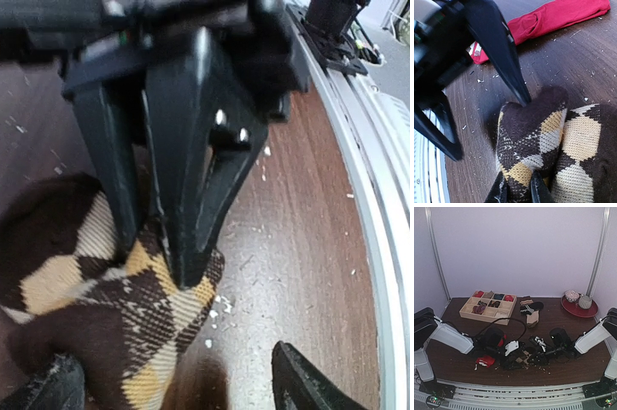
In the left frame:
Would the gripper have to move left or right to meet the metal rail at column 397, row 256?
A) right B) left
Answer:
A
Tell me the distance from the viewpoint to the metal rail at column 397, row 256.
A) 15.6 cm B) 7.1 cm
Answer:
A
